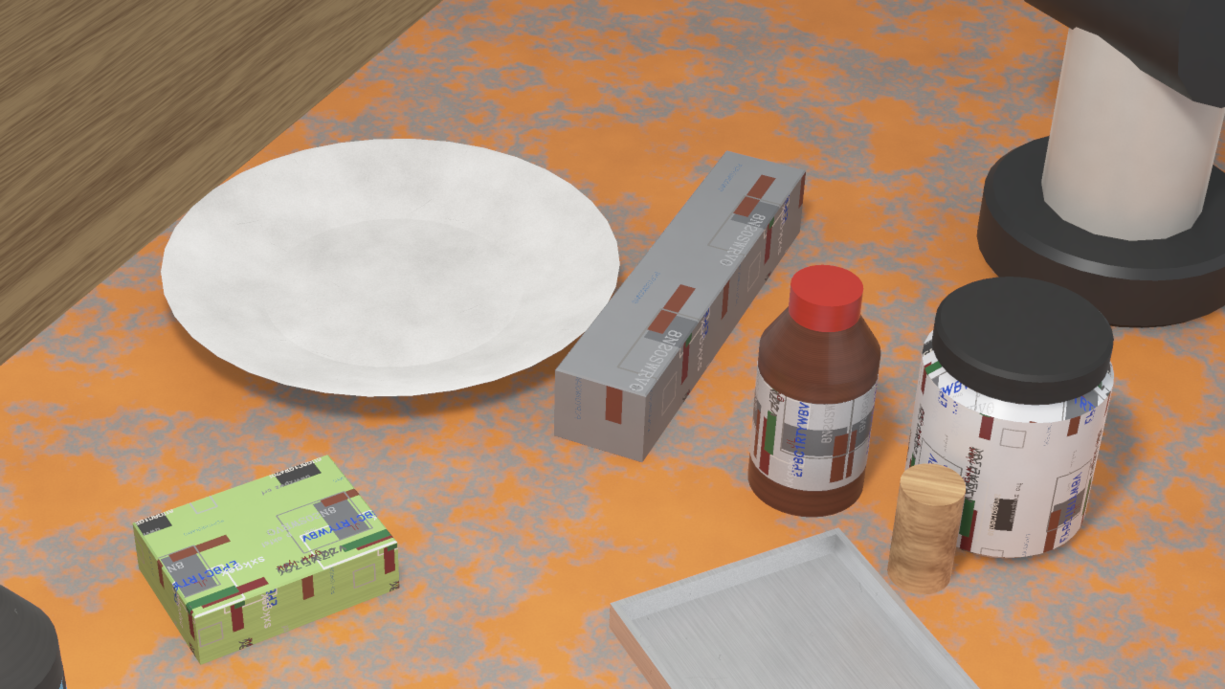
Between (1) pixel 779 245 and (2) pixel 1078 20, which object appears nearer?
(2) pixel 1078 20

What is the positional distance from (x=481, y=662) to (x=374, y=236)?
11.92 inches

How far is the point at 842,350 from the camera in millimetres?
870

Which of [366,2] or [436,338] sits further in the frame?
[366,2]

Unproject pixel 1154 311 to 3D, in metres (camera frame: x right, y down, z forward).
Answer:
(0.263, -0.016, 1.024)

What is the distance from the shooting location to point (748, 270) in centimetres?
101.9

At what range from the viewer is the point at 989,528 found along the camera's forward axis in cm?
88.0

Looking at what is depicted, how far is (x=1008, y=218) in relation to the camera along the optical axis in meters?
1.046

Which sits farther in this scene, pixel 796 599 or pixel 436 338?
pixel 436 338

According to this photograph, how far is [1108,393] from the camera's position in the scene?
861 millimetres

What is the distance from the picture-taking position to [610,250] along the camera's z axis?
103.3cm

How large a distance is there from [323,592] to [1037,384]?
296 mm

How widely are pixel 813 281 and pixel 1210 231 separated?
0.891 feet

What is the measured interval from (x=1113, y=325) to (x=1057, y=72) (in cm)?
25.5

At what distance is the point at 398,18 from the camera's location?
3.226 meters

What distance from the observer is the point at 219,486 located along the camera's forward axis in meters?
0.918

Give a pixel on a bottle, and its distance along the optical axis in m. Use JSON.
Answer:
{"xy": [814, 397], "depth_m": 0.875}

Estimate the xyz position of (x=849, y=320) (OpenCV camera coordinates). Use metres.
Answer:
(0.097, -0.010, 0.868)

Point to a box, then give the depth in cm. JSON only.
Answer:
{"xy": [678, 307], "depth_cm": 96.9}
